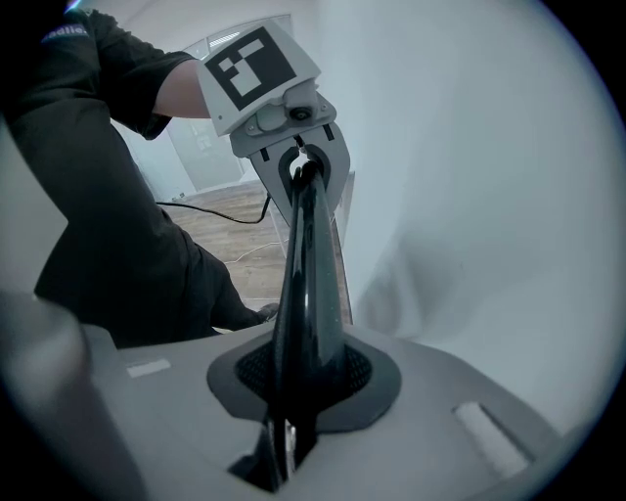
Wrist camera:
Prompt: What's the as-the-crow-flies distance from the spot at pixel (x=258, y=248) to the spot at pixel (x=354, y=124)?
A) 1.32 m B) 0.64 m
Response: A

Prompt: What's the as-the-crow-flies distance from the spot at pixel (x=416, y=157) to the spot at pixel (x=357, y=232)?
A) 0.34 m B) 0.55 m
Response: B

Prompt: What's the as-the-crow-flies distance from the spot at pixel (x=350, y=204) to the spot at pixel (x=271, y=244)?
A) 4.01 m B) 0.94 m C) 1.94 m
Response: B

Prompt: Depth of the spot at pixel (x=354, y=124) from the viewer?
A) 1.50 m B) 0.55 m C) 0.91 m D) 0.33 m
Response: B

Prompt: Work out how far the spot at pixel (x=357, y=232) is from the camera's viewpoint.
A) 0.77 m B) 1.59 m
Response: A

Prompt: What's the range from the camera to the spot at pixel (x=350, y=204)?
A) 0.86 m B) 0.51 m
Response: A

